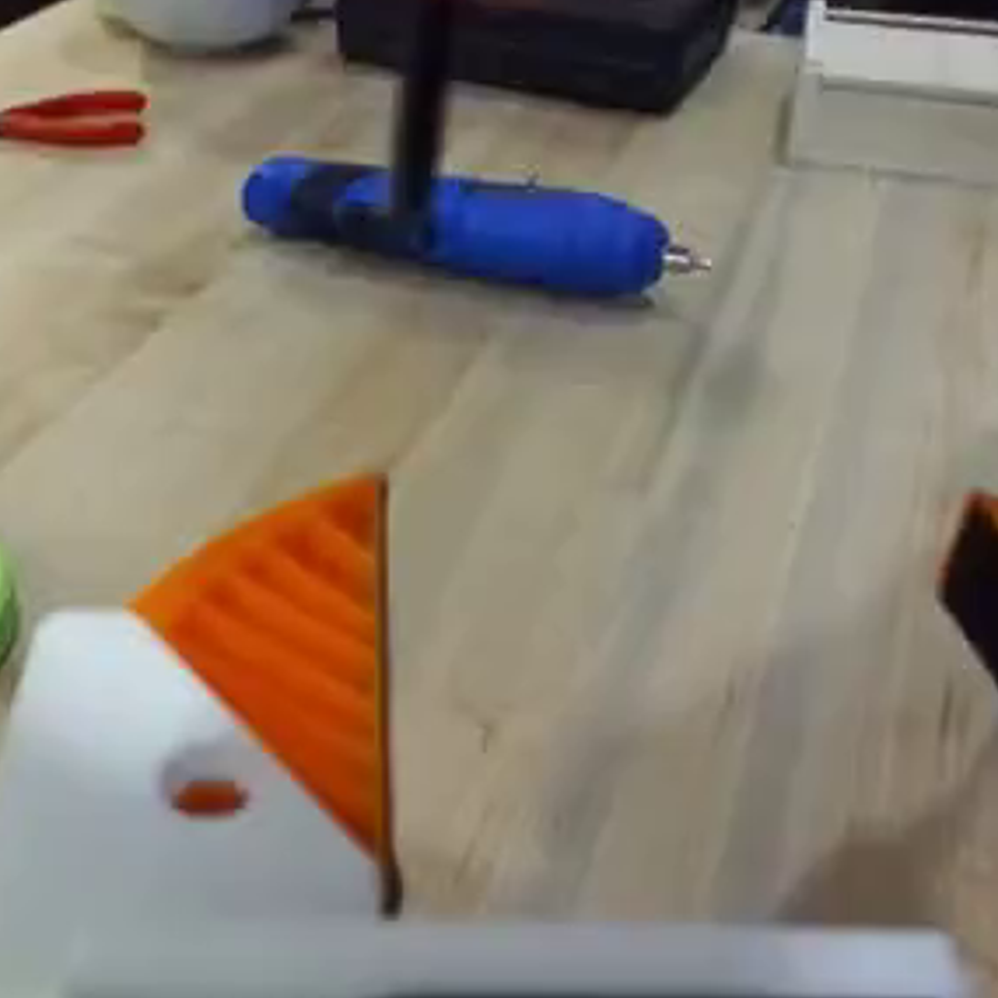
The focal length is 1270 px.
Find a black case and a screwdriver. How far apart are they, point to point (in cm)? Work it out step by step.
Black case: pixel (604, 43), depth: about 76.5 cm
Screwdriver: pixel (509, 232), depth: about 57.8 cm
Gap in the image plane: about 16.8 cm
Depth gap = 76.5 - 57.8 = 18.7 cm
Straight-line distance = sqrt(gap in the image plane^2 + depth gap^2) = sqrt(16.8^2 + 18.7^2) = 25.1 cm
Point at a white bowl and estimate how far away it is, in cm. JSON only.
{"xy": [215, 1], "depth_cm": 81.5}
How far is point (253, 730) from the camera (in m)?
0.146
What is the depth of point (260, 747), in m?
0.143
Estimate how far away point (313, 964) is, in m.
0.109
